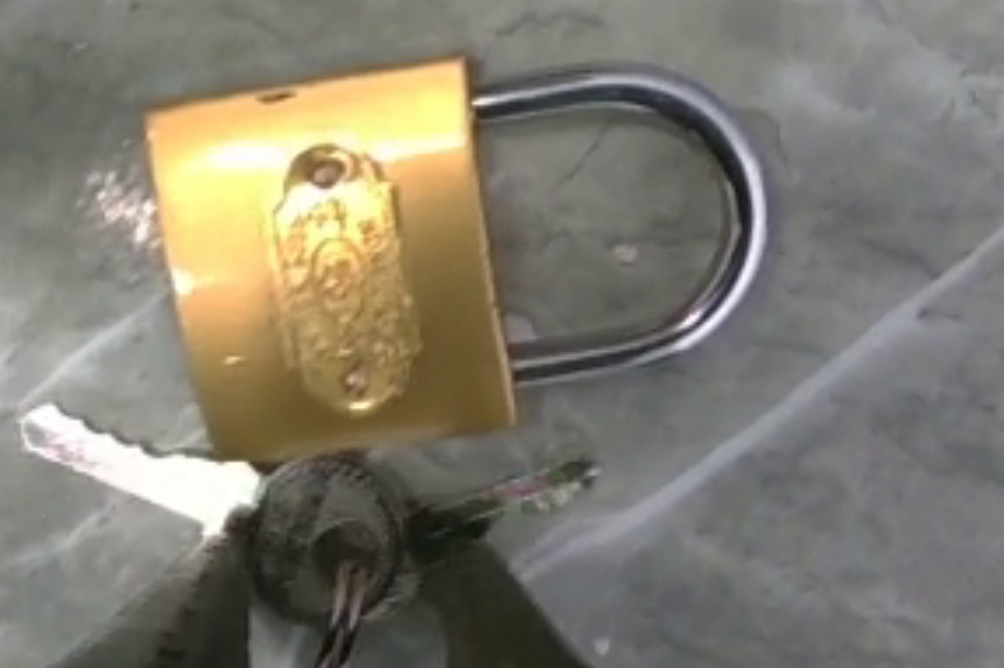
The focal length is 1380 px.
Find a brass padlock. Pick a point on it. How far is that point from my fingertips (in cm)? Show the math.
Where the fingertips would meet: at (343, 569), depth ≈ 14.9 cm
Brass padlock: at (316, 204), depth ≈ 12.9 cm
Ahead = object depth - fingertip depth = 12.9 - 14.9 = -2.0 cm
Right of the fingertips ≈ -0.2 cm
Down from the fingertips ≈ -3.7 cm
Straight-line distance = √(ahead² + right² + down²) = √((-2.0)² + (-0.2)² + (-3.7)²) = 4.2 cm
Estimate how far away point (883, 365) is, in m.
0.142
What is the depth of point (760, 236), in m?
0.138
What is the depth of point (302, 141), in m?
0.127
